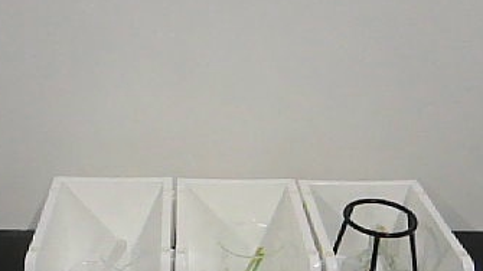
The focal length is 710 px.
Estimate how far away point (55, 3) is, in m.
0.882
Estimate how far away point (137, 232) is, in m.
0.939
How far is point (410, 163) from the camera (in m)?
0.972
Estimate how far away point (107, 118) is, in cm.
94.9
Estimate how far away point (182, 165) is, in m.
0.975
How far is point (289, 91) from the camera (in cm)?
92.7
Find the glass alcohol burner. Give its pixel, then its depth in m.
(356, 245), 0.939 m
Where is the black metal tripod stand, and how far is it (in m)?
(348, 208), 0.909 m
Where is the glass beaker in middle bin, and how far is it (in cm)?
(247, 250), 92.9 cm
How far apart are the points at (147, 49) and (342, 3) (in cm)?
25.2
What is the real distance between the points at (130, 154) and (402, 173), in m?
0.376
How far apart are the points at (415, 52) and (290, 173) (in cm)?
22.8
